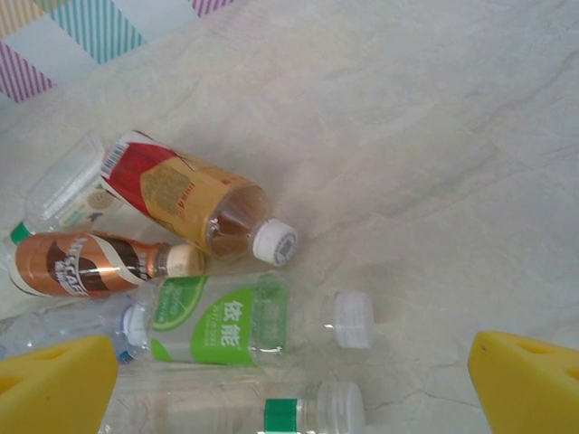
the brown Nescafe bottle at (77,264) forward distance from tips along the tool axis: 16.9 cm
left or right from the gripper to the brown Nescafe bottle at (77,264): left
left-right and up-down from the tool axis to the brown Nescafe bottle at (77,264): 16.9 cm to the left, 8.5 cm down
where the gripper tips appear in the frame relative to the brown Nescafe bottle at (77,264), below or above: below
